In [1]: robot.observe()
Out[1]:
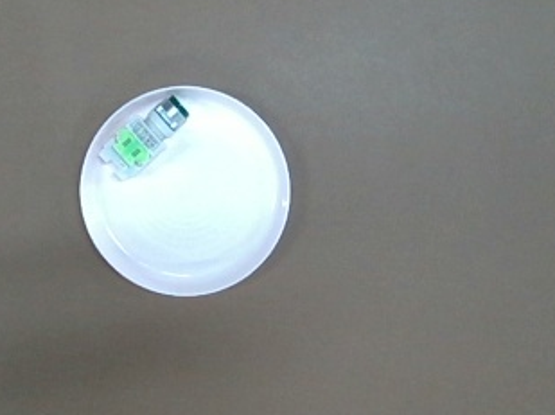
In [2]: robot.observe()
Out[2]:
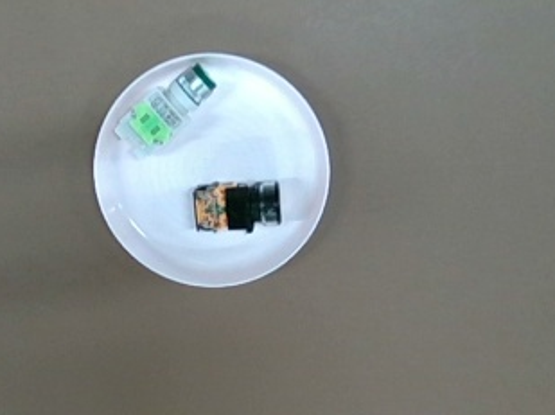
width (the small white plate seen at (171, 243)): 186 millimeters
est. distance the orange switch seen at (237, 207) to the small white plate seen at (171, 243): 71 millimeters
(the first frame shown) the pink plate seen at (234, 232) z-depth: 626 millimeters
